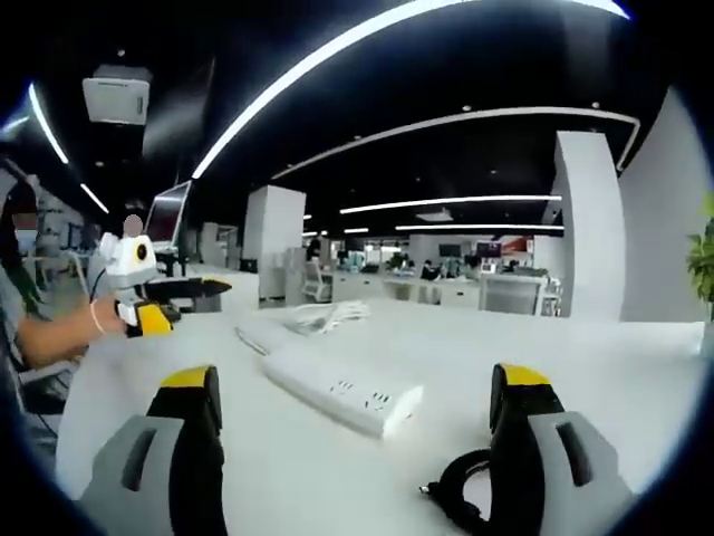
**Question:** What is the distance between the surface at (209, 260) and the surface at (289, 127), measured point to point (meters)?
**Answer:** 3.76

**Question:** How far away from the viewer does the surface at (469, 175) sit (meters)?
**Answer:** 3.57

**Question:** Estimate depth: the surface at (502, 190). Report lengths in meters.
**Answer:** 3.70

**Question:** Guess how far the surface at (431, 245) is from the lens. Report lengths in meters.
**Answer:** 5.44

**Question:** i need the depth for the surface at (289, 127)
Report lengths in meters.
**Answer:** 2.92

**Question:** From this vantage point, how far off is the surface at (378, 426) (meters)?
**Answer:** 0.18

